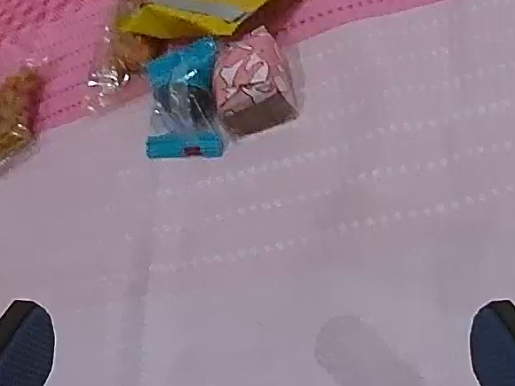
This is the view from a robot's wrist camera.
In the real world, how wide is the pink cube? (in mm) 38 mm
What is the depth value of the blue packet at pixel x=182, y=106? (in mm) 261 mm
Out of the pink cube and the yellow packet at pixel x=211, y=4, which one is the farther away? the yellow packet
